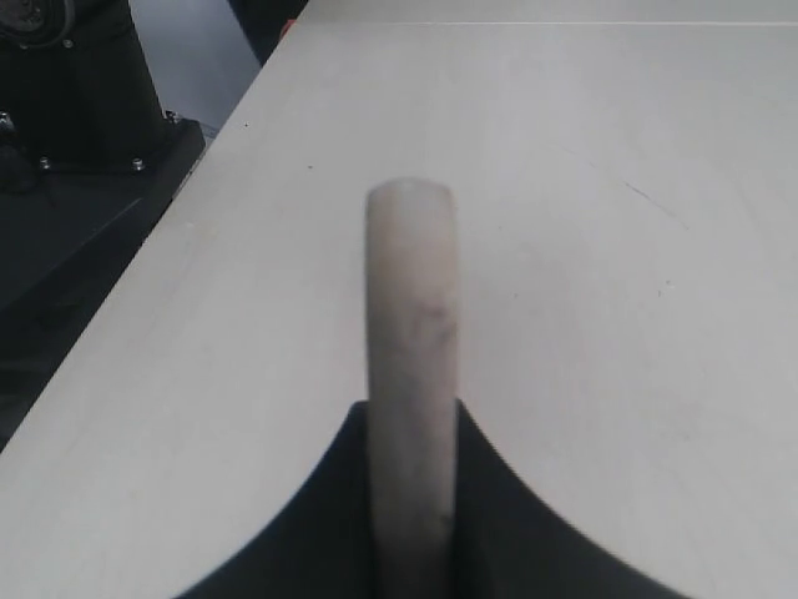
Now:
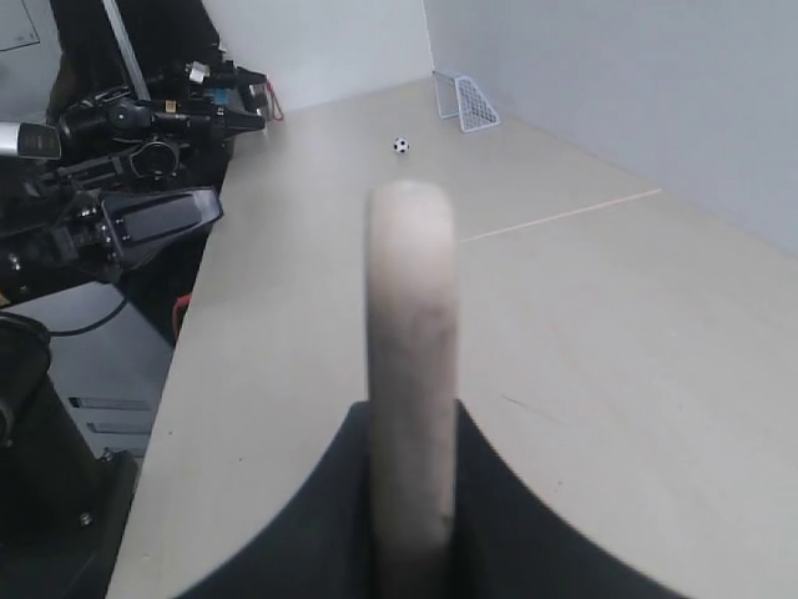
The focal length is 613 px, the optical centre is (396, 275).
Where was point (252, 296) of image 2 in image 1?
[365, 25]
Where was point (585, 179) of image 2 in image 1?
out of view
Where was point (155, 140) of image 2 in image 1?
out of view
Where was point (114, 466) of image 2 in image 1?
[179, 130]
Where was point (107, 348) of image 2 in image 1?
[209, 72]
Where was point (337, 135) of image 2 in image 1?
out of view
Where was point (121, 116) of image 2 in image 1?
out of view
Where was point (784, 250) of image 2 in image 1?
out of view
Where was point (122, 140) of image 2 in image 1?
out of view
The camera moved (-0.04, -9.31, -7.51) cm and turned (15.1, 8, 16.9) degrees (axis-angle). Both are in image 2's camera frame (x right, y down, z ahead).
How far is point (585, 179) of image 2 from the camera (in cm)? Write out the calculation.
In image 1: out of view, so can't triangulate
Estimated depth ≈ 102.4 cm
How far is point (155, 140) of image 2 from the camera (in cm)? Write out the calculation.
In image 1: out of view, so can't triangulate
Estimated depth ≈ 114.7 cm
